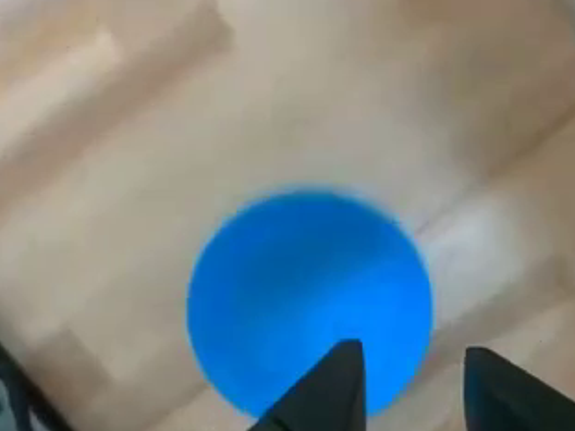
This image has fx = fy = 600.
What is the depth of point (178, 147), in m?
0.32
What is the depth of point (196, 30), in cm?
31.8
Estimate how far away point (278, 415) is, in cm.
7.6
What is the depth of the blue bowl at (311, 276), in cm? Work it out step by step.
True span: about 12.1 cm
Opposite edges: (187, 307), (429, 299)
Apparent span = sqrt((429 - 187)^2 + (307 - 299)^2) = 242 px
Depth = focal length * true span / apparent span = 600 * 12.1 / 242 = 30.0 cm
